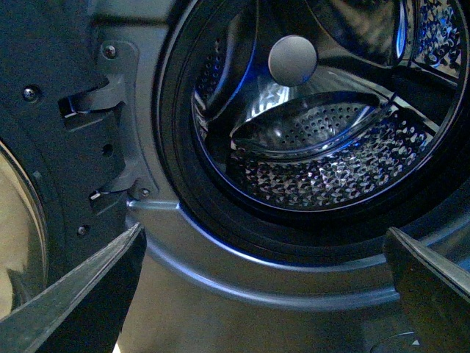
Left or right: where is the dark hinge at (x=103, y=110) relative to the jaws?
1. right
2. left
2. left
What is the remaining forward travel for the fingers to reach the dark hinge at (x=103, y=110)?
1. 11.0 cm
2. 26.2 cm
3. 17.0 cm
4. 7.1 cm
3. 17.0 cm
